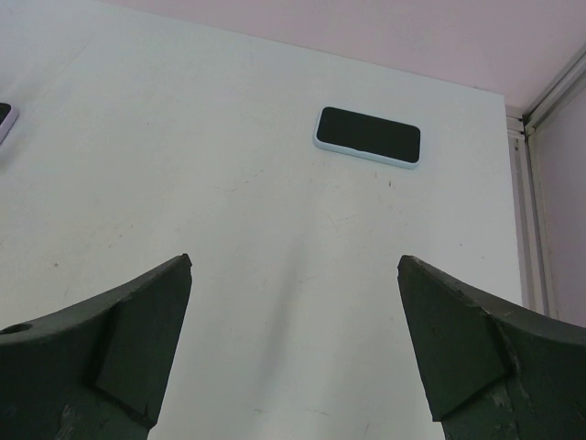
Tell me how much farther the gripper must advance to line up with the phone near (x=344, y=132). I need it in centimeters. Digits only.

33

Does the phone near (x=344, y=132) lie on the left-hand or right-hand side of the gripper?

right

